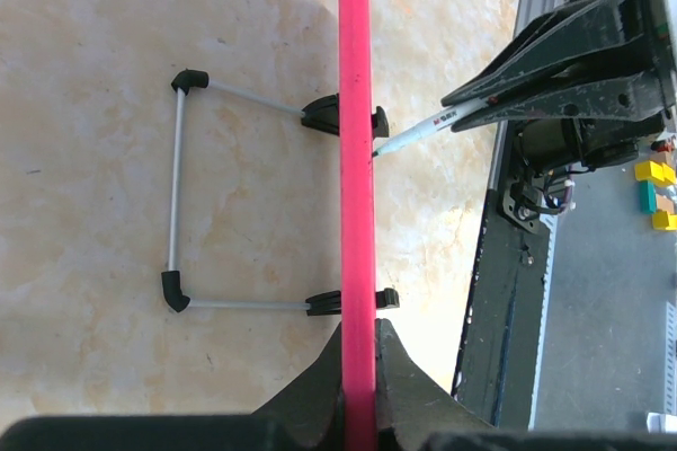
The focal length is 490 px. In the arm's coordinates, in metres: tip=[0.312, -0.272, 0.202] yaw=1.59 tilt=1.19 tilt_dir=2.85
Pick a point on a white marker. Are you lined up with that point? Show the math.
White marker: pixel (450, 115)
Where the gripper would land if lowered vertically: (180, 352)
Gap right in the picture: about 0.117 m
Gap up in the picture: about 0.144 m
Picture right, in the arm's axes = (cos(yaw), sin(yaw)) = (cos(1.59), sin(1.59)) = (-0.019, 1.000)
Picture up, in the arm's axes = (-sin(yaw), cos(yaw)) = (-1.000, -0.019)
Move = gap right * picture right + gap up * picture up = 0.117 * (-0.019, 1.000) + 0.144 * (-1.000, -0.019) = (-0.146, 0.114) m
New position = tip + move = (0.312, -0.272) + (-0.146, 0.114) = (0.166, -0.158) m
Length of the move = sqrt((-0.146)^2 + 0.114^2) = 0.185 m
Lined up (within 0.02 m)? 0.185 >= 0.02, so no
